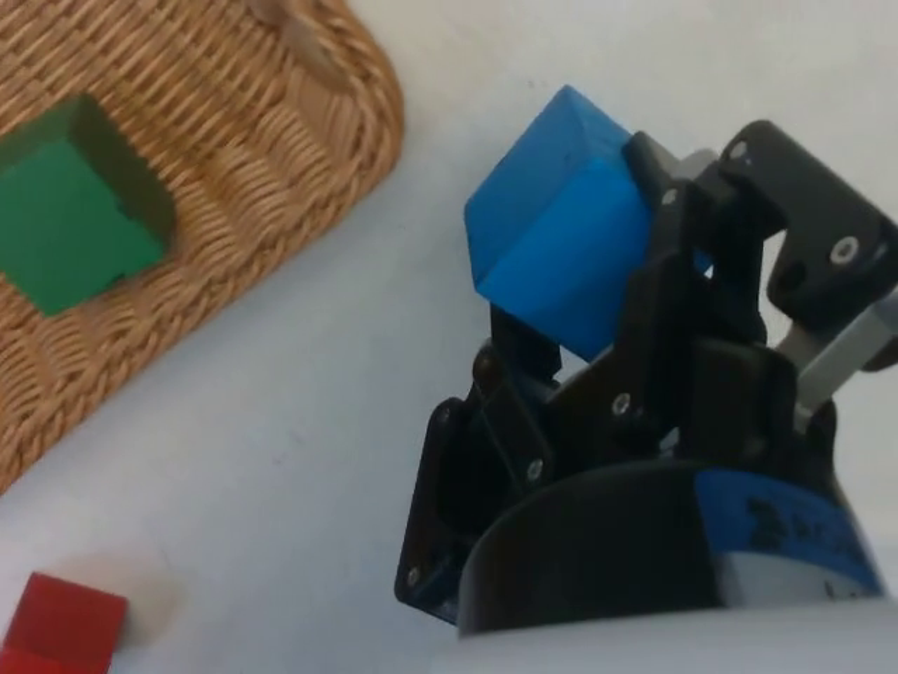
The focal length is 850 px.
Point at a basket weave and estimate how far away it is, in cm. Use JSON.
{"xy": [267, 125], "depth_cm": 32.3}
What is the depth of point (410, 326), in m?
0.391
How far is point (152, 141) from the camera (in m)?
0.324
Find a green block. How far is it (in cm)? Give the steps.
Location: (86, 209)
Endpoints: (24, 125), (113, 281)
Size in the image = √((113 − 24)² + (281 − 125)²) = 180 px
Real size ≈ 6.3 cm
Distance = focal length × real size ÷ size in the image = 850 × 6.3 ÷ 180 = 29.8 cm
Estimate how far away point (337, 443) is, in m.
0.418
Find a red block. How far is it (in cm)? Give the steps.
Location: (66, 624)
Endpoints: (13, 621), (114, 650)
Size in the image = √((114 − 13)² + (650 − 621)²) = 105 px
Real size ≈ 4.8 cm
Distance = focal length × real size ÷ size in the image = 850 × 4.8 ÷ 105 = 38.9 cm
